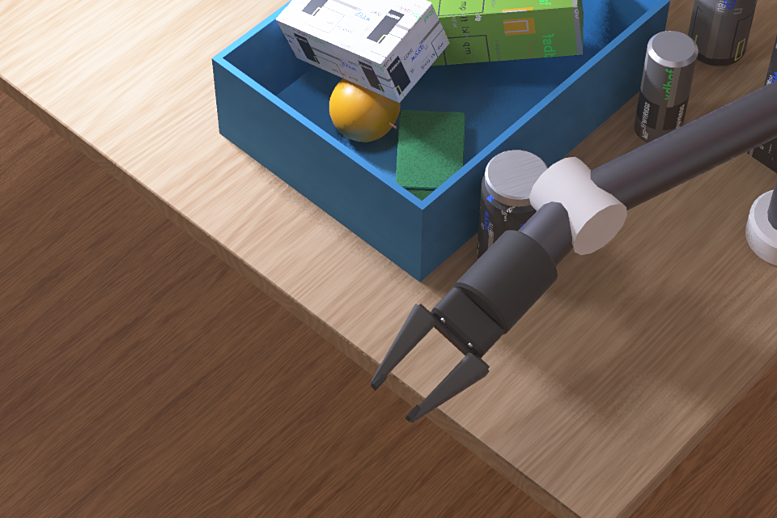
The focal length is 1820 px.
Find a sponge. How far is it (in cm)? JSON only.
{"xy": [429, 150], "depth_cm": 194.7}
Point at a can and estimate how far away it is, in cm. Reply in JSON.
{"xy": [665, 84], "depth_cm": 191.7}
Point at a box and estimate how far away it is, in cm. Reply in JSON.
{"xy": [367, 40], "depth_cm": 187.4}
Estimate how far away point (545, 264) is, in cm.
169.7
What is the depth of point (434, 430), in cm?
268.5
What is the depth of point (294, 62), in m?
2.028
